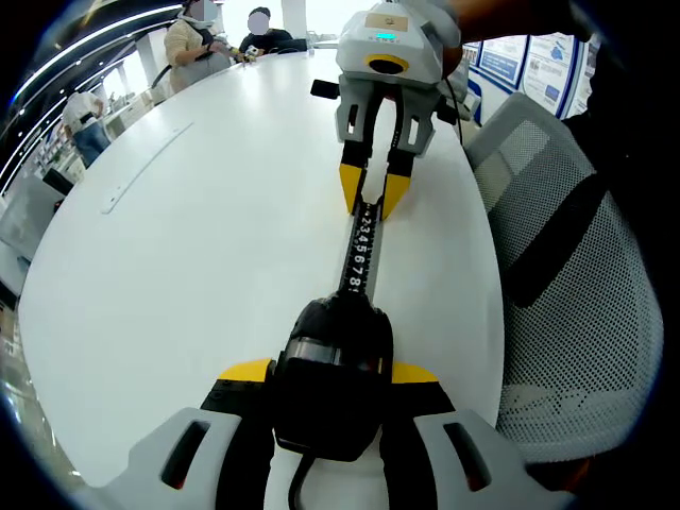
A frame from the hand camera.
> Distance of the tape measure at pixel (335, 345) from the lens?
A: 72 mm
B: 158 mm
A: 72 mm
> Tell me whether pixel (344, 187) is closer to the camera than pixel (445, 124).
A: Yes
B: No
A: Yes
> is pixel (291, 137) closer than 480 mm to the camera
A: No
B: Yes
B: Yes
